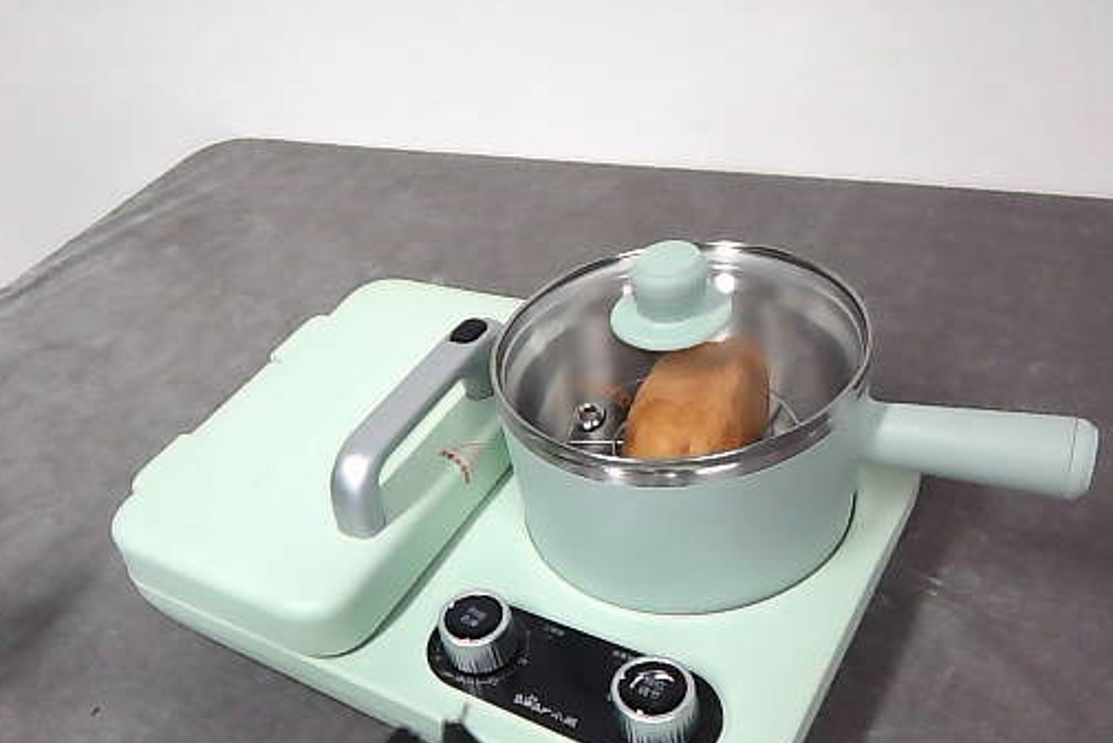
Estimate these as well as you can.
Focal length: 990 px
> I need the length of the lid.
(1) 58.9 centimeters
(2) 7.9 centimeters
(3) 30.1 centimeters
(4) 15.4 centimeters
4
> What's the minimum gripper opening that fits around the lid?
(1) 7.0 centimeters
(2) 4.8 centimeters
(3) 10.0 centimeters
3
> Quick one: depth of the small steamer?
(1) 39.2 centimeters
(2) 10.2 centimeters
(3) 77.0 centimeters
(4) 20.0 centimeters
1
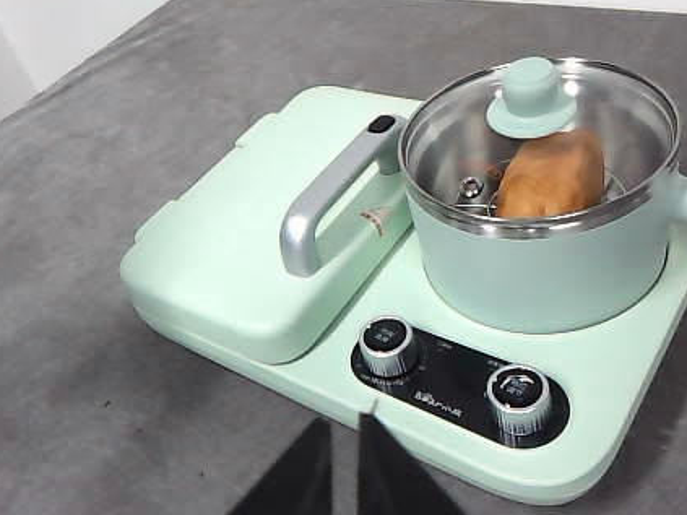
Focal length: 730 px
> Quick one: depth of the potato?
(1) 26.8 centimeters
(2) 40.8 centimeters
2
